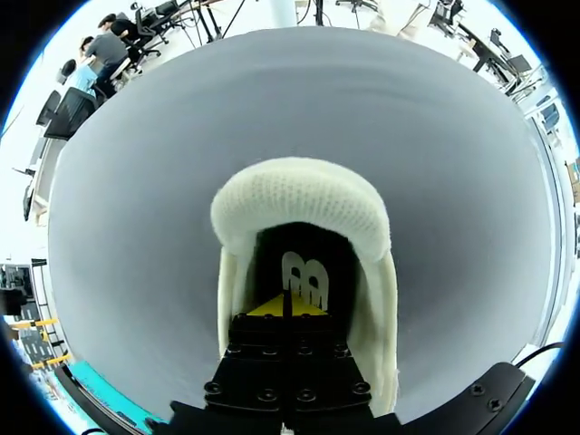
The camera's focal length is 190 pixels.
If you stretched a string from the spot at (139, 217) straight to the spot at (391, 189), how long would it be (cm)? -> 26.3 cm
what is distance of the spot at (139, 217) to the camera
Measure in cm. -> 17.1 cm
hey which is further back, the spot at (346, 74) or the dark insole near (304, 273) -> The spot at (346, 74)
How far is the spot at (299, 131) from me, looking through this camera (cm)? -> 16.3 cm
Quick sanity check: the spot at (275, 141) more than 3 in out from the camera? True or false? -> True
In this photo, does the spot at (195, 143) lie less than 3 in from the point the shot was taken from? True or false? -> False
